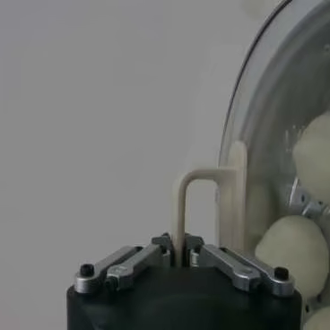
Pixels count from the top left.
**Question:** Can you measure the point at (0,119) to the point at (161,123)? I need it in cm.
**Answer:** Looks like 25.4 centimetres.

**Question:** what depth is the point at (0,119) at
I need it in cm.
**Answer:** Estimated at 46.0 centimetres.

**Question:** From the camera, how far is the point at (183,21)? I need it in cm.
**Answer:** Depth: 49.0 centimetres.

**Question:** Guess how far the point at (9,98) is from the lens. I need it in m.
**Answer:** I'd estimate 0.461 metres.

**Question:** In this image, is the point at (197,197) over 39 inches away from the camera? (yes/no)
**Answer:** No

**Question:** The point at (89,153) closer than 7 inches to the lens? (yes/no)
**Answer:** No

